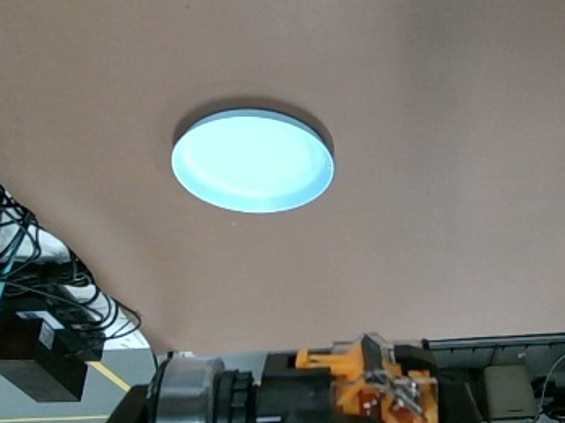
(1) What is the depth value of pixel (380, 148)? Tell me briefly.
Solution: Around 0.725m.
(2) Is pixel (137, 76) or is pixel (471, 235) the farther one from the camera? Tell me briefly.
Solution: Pixel (471, 235) is further.
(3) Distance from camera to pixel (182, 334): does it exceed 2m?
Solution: no
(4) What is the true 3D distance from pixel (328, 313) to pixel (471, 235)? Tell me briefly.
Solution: Roughly 0.347m.
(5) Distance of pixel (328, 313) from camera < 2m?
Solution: yes
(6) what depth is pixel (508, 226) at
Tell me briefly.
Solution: I'd estimate 0.863m.
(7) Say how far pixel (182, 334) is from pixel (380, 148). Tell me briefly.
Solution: About 0.668m, straight-line.
